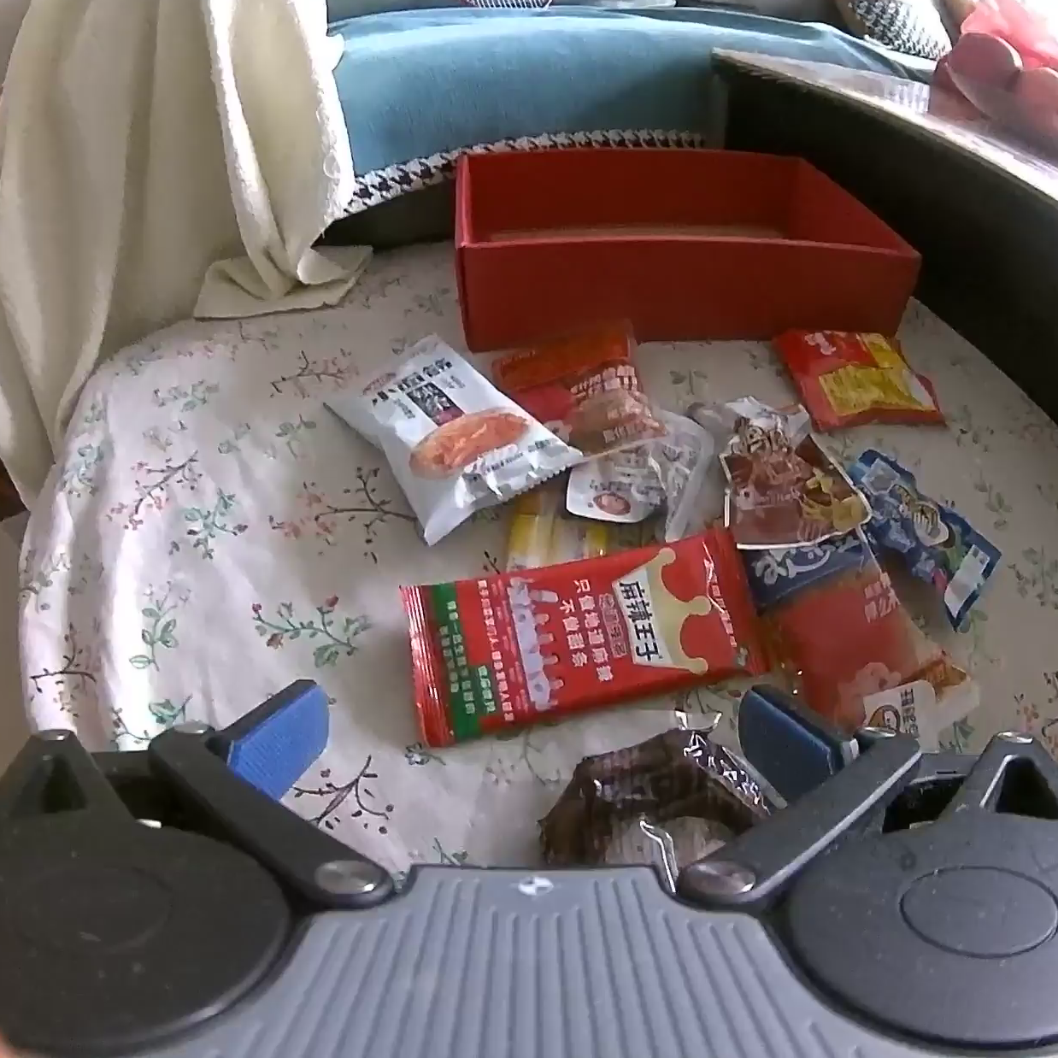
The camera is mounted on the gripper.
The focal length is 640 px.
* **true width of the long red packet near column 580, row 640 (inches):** 2
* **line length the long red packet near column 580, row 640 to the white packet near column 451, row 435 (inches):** 4
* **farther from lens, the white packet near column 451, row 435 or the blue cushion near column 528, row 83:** blue cushion
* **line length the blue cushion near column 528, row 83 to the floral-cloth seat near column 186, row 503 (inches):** 16
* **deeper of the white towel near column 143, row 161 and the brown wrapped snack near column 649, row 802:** white towel
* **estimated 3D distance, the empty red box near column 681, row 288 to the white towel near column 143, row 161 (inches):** 14
